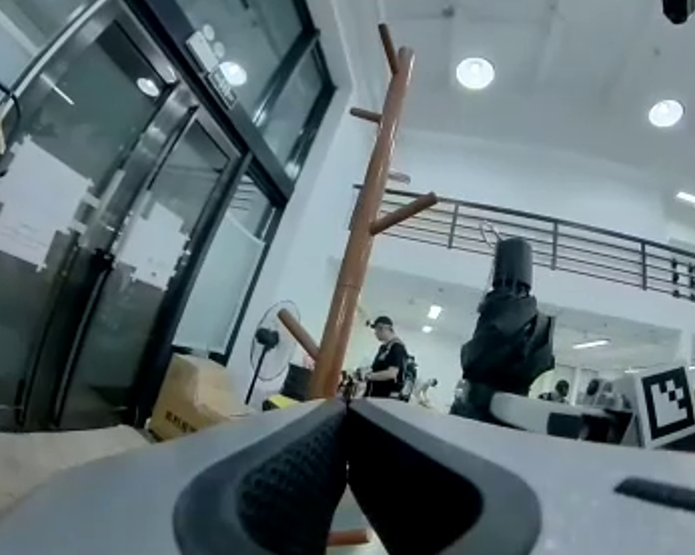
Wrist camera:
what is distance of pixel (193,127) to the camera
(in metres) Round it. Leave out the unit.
1.8
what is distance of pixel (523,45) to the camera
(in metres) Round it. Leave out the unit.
3.0
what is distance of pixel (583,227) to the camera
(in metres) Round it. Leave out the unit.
3.5
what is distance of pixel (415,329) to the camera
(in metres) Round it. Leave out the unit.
6.1
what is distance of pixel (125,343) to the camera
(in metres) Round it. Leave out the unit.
1.7
